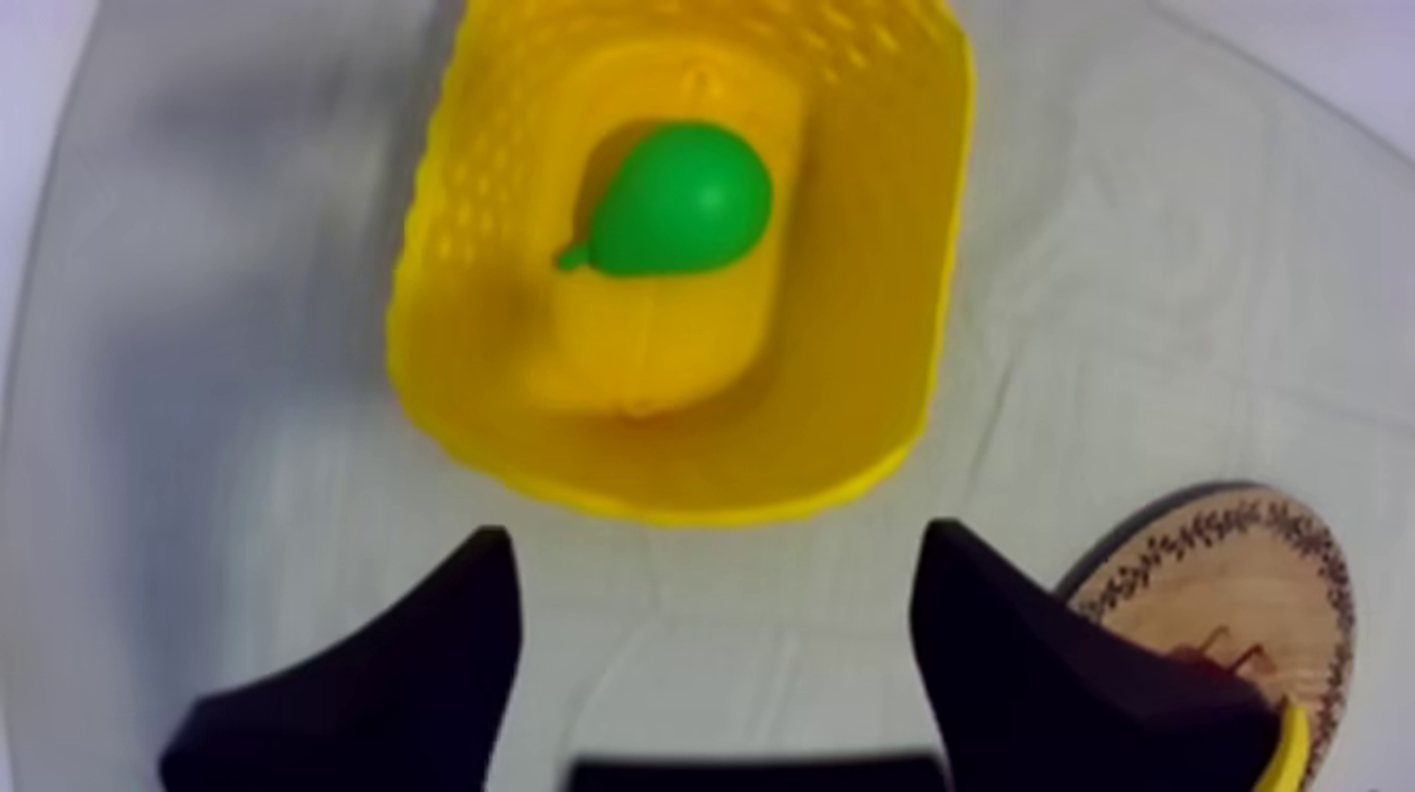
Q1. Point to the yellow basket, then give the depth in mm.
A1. (874, 338), 328 millimeters

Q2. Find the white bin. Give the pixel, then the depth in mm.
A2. There isn't a white bin in this view.

